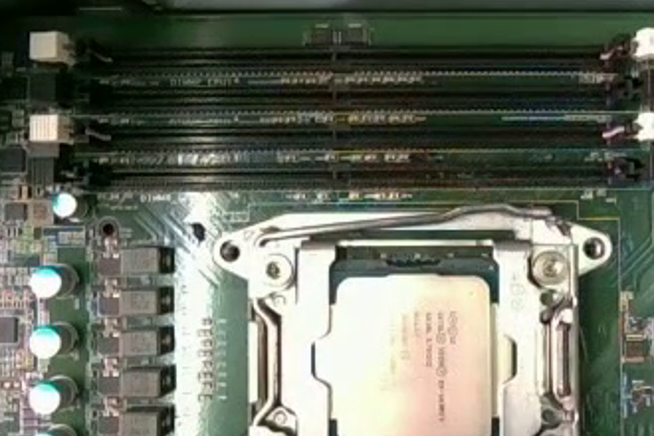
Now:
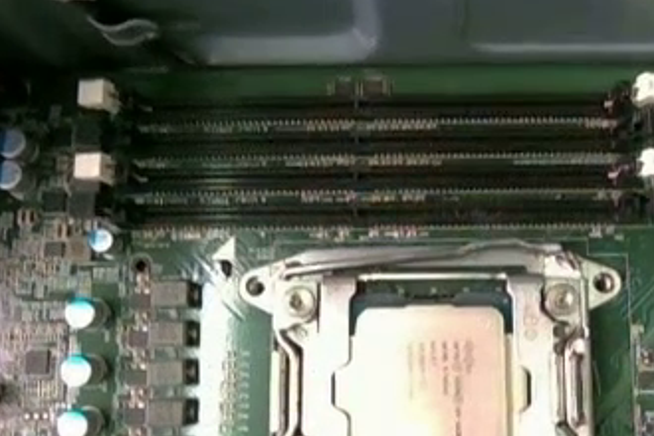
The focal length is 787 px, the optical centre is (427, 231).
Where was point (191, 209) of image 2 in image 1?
[159, 169]
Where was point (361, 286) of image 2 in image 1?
[341, 252]
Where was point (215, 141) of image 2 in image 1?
[182, 96]
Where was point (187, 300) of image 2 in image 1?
[159, 266]
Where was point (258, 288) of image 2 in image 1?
[233, 253]
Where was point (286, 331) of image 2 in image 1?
[263, 300]
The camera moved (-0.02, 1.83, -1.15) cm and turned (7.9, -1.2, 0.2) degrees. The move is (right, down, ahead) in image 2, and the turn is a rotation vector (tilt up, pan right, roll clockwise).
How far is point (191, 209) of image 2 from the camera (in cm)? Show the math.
Same point in image 1: (159, 169)
Lens distortion: small
Corrected for the turn = (159, 169) rotated by (-7.9, 1.2, -0.2) degrees = (178, 279)
Shift in y = 279 − 209 = 70 px
Pixels from centre = 279 − 231 = 48 px
Depth = (focal length × move down − pixels from centre × move ahead) ÷ shift = (787 × 1.83 − 48 × (-1.15)) ÷ 70 = (1440.21 − (-55.2)) ÷ 70 = 1495.41 ÷ 70 = 21.4 cm
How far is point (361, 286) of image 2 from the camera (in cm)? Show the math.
Same point in image 1: (341, 252)
Lens distortion: small
Corrected for the turn = (341, 252) rotated by (-7.9, 1.2, -0.2) degrees = (357, 362)
Shift in y = 362 − 286 = 76 px
Pixels from centre = 362 − 231 = 131 px
Depth = (focal length × move down − pixels from centre × move ahead) ÷ shift = (787 × 1.83 − 131 × (-1.15)) ÷ 76 = (1440.21 − (-150.65)) ÷ 76 = 1590.86 ÷ 76 = 20.9 cm
